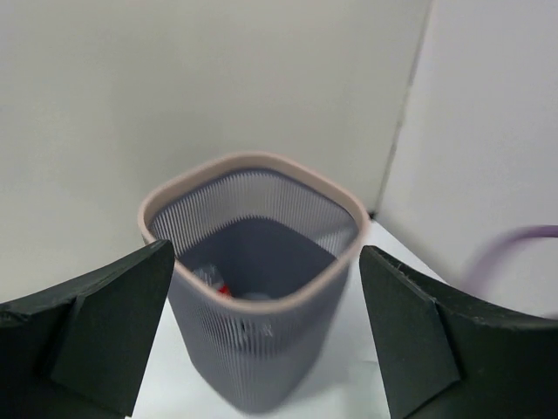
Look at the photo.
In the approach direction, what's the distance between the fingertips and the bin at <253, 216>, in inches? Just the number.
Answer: 11.3
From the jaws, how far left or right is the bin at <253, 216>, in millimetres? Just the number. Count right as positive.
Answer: -41
